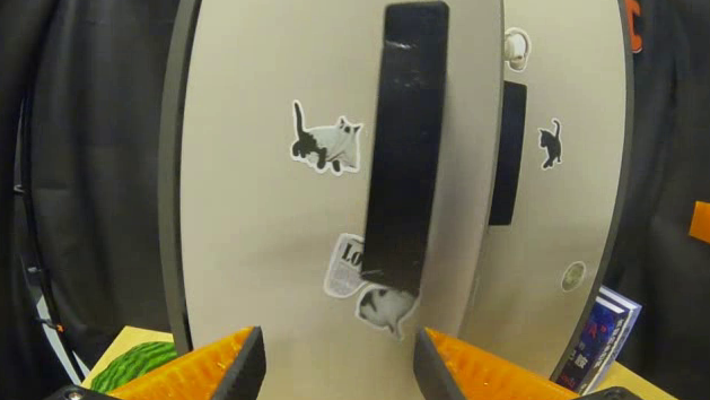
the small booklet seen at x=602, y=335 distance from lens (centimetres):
41
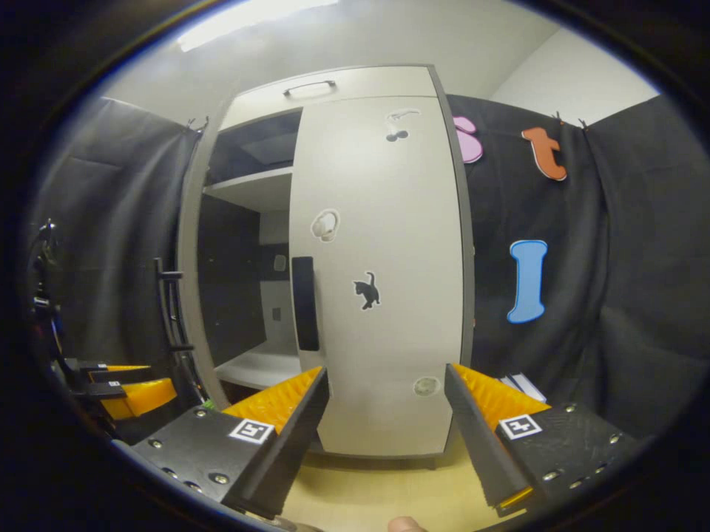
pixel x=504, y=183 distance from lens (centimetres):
63
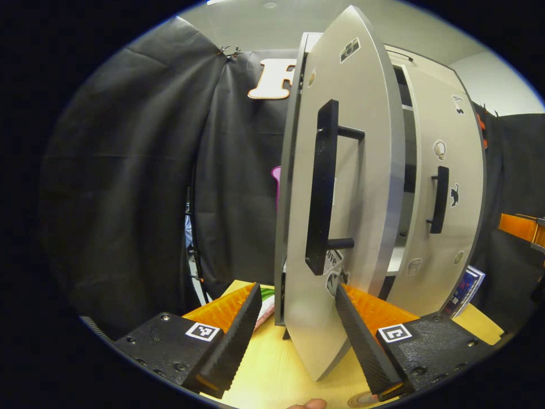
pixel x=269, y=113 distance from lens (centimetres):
65
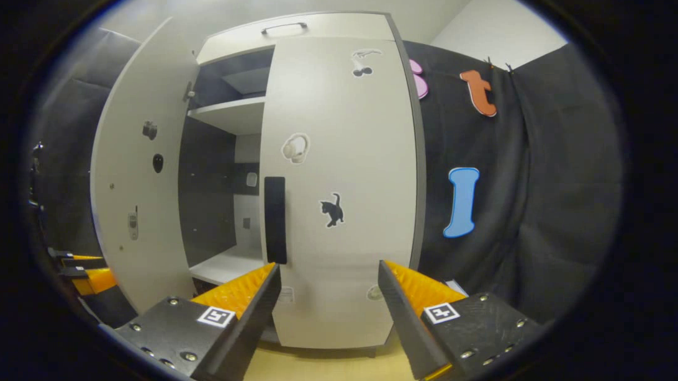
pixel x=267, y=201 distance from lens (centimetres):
25
